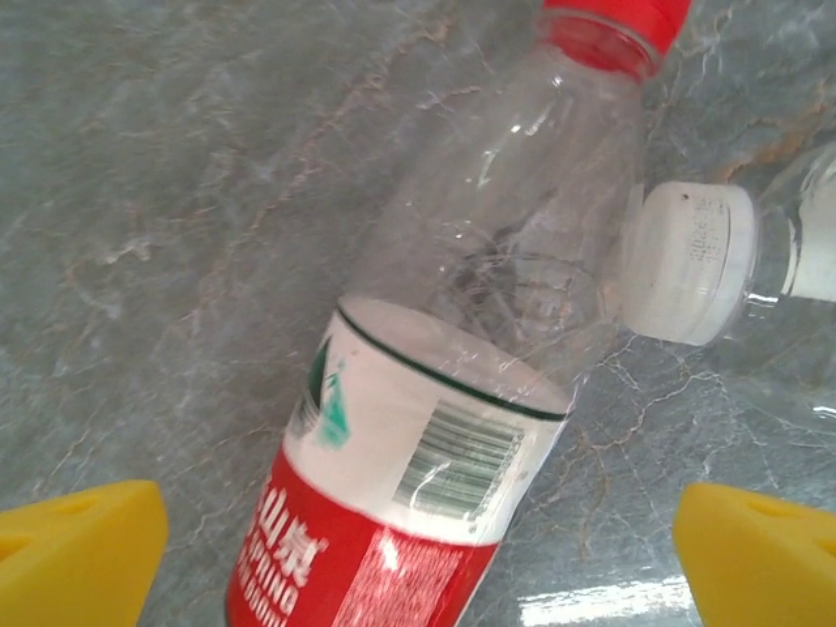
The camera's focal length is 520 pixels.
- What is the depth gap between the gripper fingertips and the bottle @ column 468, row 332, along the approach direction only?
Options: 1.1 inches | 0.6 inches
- 1.1 inches
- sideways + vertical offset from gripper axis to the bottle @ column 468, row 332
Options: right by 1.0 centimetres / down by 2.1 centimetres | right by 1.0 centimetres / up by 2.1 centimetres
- right by 1.0 centimetres / up by 2.1 centimetres
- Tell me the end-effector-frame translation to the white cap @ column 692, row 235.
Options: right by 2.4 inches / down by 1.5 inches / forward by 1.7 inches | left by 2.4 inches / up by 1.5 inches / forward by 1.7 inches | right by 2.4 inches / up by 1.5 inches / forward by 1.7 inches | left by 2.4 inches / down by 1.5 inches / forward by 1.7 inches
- right by 2.4 inches / up by 1.5 inches / forward by 1.7 inches
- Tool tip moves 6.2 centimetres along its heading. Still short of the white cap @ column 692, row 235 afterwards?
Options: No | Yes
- No
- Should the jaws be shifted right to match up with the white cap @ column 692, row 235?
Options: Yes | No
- Yes
